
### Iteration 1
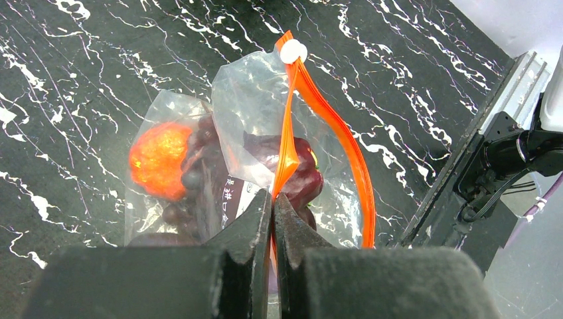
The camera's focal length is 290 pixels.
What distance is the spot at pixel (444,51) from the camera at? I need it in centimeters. Approximately 51.8 centimeters.
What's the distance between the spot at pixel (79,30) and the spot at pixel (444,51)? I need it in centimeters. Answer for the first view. Roughly 57.9 centimeters.

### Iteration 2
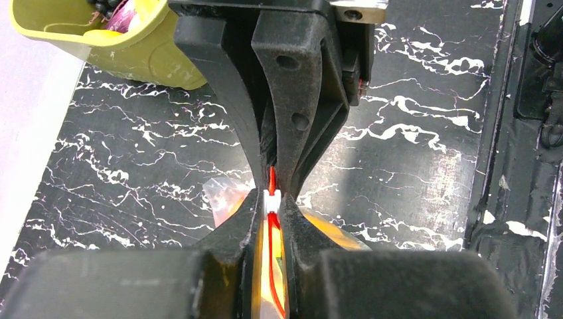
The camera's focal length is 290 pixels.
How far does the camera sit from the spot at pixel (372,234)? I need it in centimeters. It's about 36.3 centimeters away.
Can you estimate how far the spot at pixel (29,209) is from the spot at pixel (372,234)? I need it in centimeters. About 61.3 centimeters apart.
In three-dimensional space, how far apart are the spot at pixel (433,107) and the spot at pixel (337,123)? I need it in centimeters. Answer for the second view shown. Approximately 26.7 centimeters.
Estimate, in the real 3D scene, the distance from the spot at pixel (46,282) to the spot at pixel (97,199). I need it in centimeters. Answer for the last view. About 54.8 centimeters, straight-line.
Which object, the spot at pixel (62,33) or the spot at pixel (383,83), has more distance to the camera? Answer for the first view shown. The more distant is the spot at pixel (383,83).
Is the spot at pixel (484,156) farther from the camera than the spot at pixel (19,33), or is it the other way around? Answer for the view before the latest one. The spot at pixel (484,156) sits farther back.
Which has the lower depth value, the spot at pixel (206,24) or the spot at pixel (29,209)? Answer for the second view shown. The closer one is the spot at pixel (206,24).
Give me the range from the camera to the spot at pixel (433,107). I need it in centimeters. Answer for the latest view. It's 37.4 centimeters away.
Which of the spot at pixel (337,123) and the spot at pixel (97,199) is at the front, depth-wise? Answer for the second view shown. The closer one is the spot at pixel (337,123).
